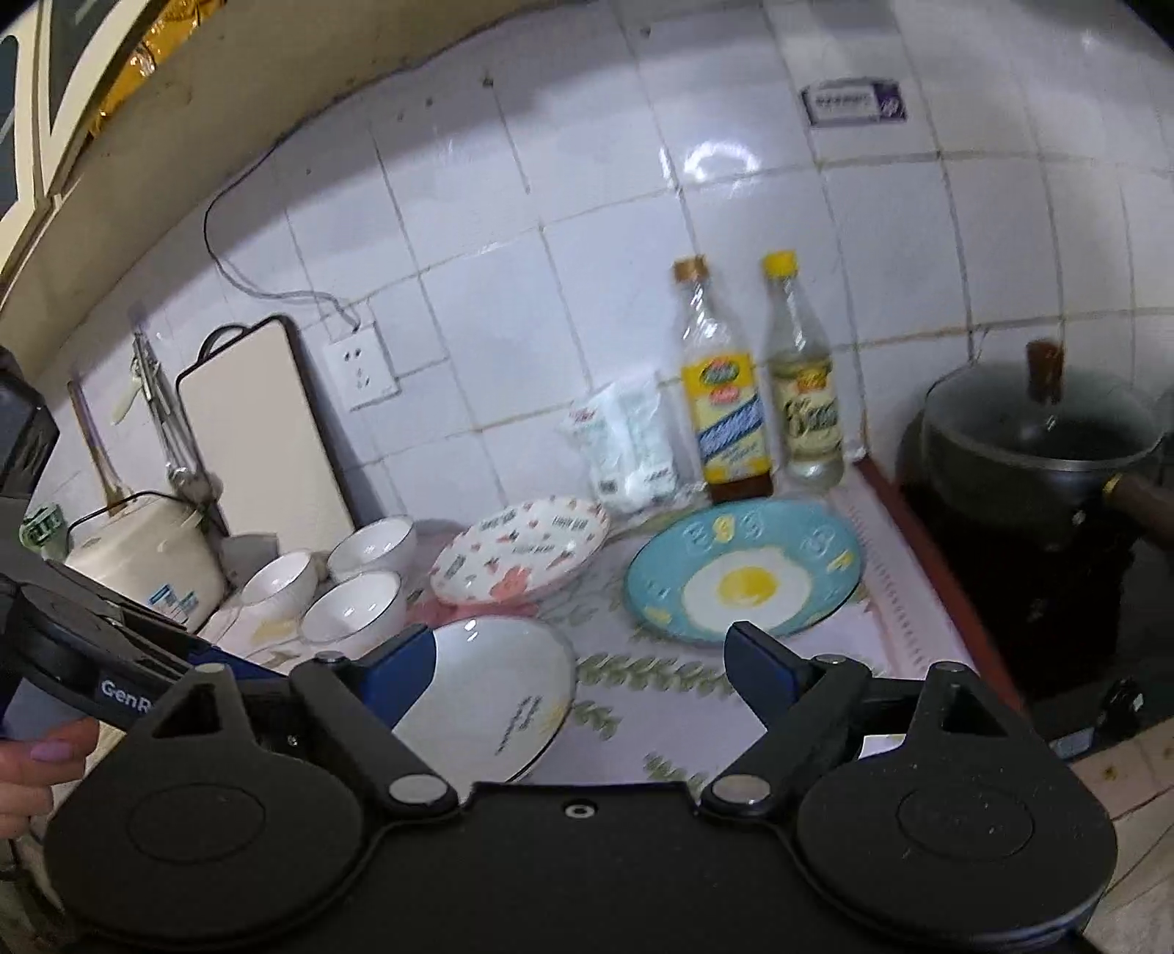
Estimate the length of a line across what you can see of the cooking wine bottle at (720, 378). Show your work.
True span ~ 7.3 cm
Endpoints: (683, 386), (754, 371)
Apparent span = sqrt((754 - 683)**2 + (386 - 371)**2) = 73 px
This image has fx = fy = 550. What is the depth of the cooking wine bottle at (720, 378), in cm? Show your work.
Distance from the camera = focal length * true span / apparent span = 550 * 7.3 / 73 = 55.0 cm
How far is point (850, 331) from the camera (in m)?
0.519
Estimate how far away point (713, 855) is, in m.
0.048
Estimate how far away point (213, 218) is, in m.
0.554
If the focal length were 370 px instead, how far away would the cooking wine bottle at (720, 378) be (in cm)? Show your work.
Distance from the camera = focal length * true span / apparent span = 370 * 7.3 / 73 = 37.0 cm
